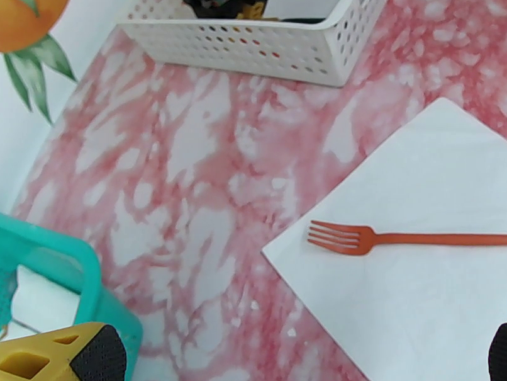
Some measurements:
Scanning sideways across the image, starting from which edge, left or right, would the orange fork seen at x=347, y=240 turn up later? left
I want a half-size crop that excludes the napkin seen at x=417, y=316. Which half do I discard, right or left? right
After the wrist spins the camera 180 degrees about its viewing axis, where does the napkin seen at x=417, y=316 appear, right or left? left
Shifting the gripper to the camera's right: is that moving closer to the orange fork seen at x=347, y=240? yes
